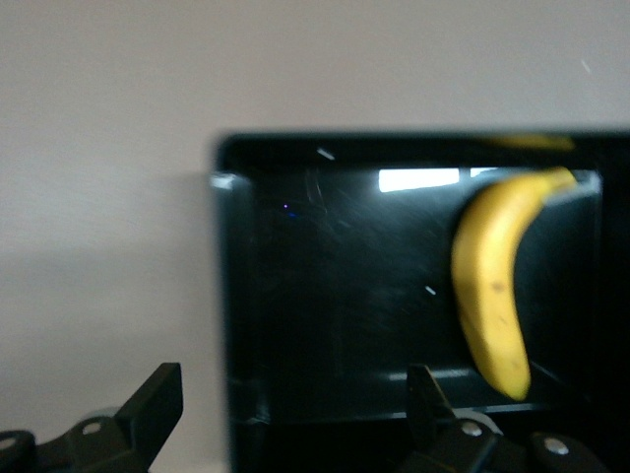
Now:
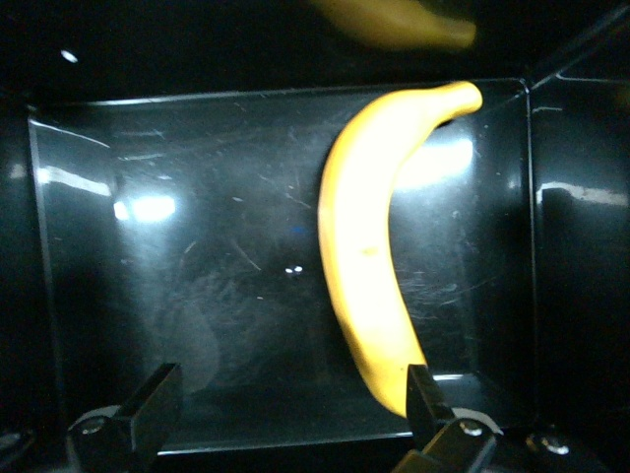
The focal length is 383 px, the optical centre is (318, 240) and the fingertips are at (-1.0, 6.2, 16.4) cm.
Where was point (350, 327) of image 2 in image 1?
[483, 337]
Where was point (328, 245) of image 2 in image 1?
[467, 281]
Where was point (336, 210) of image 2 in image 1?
[480, 261]
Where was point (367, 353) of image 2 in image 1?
[494, 356]
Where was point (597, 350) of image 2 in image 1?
out of view
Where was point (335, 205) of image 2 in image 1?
[479, 257]
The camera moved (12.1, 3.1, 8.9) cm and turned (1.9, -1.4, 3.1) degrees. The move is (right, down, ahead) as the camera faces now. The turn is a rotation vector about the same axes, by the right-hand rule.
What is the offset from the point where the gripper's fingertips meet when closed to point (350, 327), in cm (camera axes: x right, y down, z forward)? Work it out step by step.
Same point in image 1: (483, 337)
Lens distortion: small
Without the rotation = (483, 337) rotated by (-1.9, 1.4, -3.1) degrees = (501, 342)
Parallax in x = 501 - 350 = 151 px
Pixels from centre = 501 - 318 = 183 px
Depth = (focal length * move right - pixels from centre * move ahead) / parallax = (383 * 12.1 - 183 * 8.9) / 151 = (4634.3 - 1628.7) / 151 = 3005.6 / 151 = 19.9 cm
Right of the camera = (x - centre x) * depth / focal length = (350 - 318) * 19.9 / 383 = 1.7 cm
Down from the camera = (y - centre y) * depth / focal length = (327 - 240) * 19.9 / 383 = 4.5 cm
Offset = (right, down, depth) - fingertips = (1.7, 4.5, 19.9) - (-1.0, 6.2, 16.4) = (2.7, -1.7, 3.5) cm
Is that point where the fingertips would close? no
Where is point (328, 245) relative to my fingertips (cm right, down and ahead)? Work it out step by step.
Same point in image 1: (467, 281)
Lens distortion: small
Without the rotation = (467, 281) rotated by (-1.9, 1.4, -3.1) degrees = (481, 286)
Parallax in x = 481 - 328 = 153 px
Pixels from centre = 481 - 318 = 163 px
Depth = (focal length * move right - pixels from centre * move ahead) / parallax = (383 * 12.1 - 163 * 8.9) / 153 = (4634.3 - 1450.7) / 153 = 3183.6 / 153 = 20.8 cm
Right of the camera = (x - centre x) * depth / focal length = (328 - 318) * 20.8 / 383 = 0.5 cm
Down from the camera = (y - centre y) * depth / focal length = (245 - 240) * 20.8 / 383 = 0.3 cm
Offset = (right, down, depth) - fingertips = (0.5, 0.3, 20.8) - (-1.0, 6.2, 16.4) = (1.5, -5.9, 4.4) cm
Is that point where the fingertips would close? no
